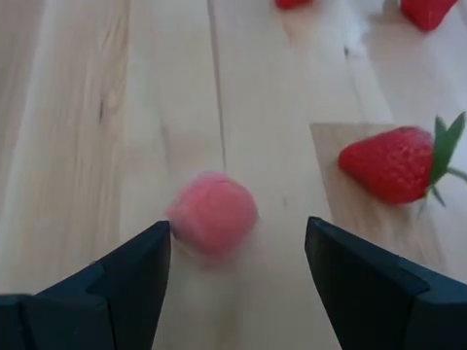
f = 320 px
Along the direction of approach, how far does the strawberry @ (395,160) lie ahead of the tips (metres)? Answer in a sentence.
Ignoring sideways offset, the strawberry @ (395,160) is ahead of the fingertips along the gripper's pointing direction by 0.021 m.
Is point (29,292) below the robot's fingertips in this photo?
Yes.
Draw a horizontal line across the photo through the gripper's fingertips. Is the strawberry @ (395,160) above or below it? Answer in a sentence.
In the photo, the strawberry @ (395,160) is above the gripper's fingertips.
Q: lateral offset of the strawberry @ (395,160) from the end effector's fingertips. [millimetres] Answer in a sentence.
To be in line with the strawberry @ (395,160), the fingertips should slide 63 mm to the right.
